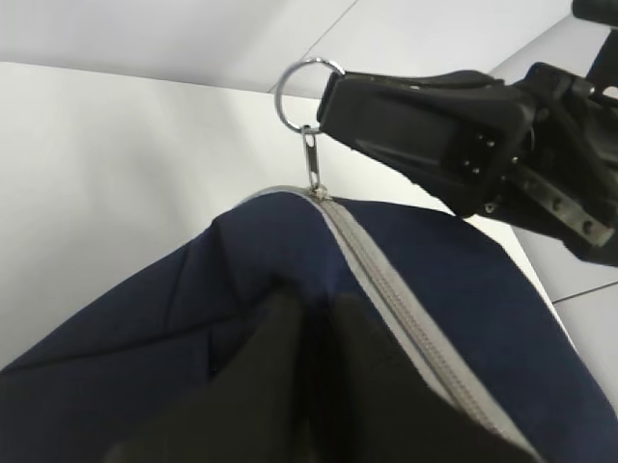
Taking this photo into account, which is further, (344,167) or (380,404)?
(344,167)

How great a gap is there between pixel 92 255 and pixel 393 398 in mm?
274

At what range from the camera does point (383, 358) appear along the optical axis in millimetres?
86

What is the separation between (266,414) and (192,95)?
16.09 inches

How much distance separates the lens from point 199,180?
1.280ft

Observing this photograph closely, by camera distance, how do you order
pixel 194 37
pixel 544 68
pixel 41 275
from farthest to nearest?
pixel 194 37, pixel 41 275, pixel 544 68

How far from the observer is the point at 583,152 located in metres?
0.155

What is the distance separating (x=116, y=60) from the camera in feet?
1.248

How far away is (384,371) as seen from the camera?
8.1cm

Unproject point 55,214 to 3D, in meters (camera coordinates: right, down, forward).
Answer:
(-0.158, -0.001, 0.300)

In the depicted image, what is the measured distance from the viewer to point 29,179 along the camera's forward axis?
0.300m

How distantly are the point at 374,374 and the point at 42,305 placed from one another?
24.9 cm

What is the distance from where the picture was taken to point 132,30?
1.174 feet

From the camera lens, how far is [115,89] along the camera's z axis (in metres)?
0.383

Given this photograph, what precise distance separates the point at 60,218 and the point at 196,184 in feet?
0.364

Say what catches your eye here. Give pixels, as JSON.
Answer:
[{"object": "ring", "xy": [306, 80]}]

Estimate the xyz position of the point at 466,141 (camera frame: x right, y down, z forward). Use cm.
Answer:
(5.6, -2.6, 16.8)
